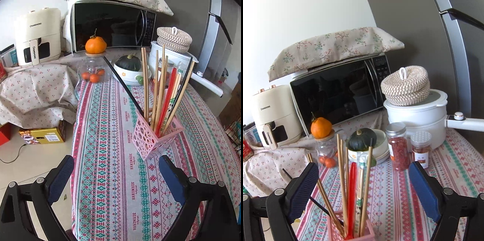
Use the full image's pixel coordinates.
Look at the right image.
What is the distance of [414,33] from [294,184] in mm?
757

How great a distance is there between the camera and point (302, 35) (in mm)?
740

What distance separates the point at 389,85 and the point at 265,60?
0.88 metres

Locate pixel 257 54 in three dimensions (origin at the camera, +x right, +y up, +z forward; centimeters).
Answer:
(-74.9, 47.2, 66.6)

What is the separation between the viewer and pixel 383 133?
0.50 metres

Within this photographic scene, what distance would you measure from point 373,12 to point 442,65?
671 millimetres

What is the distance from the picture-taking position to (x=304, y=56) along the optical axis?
45.3 centimetres

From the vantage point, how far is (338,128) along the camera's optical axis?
0.61 metres

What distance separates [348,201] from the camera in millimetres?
200

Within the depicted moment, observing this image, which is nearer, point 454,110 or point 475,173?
point 475,173

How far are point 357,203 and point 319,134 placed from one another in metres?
0.32

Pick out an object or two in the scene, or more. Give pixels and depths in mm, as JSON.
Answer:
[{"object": "red spoon", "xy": [352, 200], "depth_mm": 195}, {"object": "long handle", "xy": [478, 124], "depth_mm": 322}, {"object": "holder", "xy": [367, 237], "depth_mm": 151}]

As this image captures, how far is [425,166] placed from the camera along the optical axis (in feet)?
1.14

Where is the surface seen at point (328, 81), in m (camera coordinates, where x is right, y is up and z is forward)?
(-0.146, 0.162, 0.538)

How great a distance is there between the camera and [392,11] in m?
0.60

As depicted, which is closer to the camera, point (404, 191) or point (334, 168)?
point (404, 191)

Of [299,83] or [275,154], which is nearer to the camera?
[299,83]

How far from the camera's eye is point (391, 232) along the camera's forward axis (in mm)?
221
